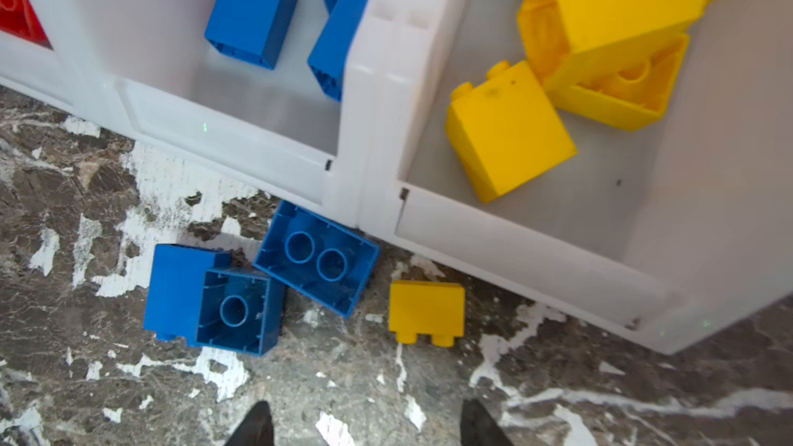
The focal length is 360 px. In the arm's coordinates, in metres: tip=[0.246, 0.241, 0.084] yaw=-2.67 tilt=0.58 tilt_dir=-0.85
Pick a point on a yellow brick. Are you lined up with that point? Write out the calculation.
Yellow brick: pixel (426, 306)
Spot straight below the gripper: (386, 346)
Offset right in the picture: about 0.019 m
Offset up in the picture: about 0.020 m
Picture right, in the arm's axes = (cos(yaw), sin(yaw)) = (cos(-2.67), sin(-2.67)) = (-0.891, -0.454)
Picture up, in the arm's axes = (-sin(yaw), cos(yaw)) = (0.454, -0.891)
Move = offset right * picture right + offset up * picture up = 0.019 * (-0.891, -0.454) + 0.020 * (0.454, -0.891) = (-0.008, -0.026) m
Target = tip + move = (0.246, 0.241) + (-0.008, -0.026) = (0.238, 0.215) m
Distance to move = sqrt((-0.008)^2 + (-0.026)^2) = 0.027 m
Lined up (within 0.02 m)? 0.027 >= 0.02, so no
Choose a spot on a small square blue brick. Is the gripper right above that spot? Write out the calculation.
Small square blue brick: pixel (182, 264)
Spot straight below the gripper: (386, 346)
Offset right in the picture: about -0.094 m
Offset up in the picture: about 0.036 m
Picture right, in the arm's axes = (cos(yaw), sin(yaw)) = (cos(-2.67), sin(-2.67)) = (-0.891, -0.454)
Picture up, in the arm's axes = (-sin(yaw), cos(yaw)) = (0.454, -0.891)
Move = offset right * picture right + offset up * picture up = -0.094 * (-0.891, -0.454) + 0.036 * (0.454, -0.891) = (0.100, 0.011) m
Target = tip + move = (0.246, 0.241) + (0.100, 0.011) = (0.346, 0.252) m
Distance to move = sqrt(0.100^2 + 0.011^2) = 0.101 m
Lined up (within 0.02 m)? 0.101 >= 0.02, so no
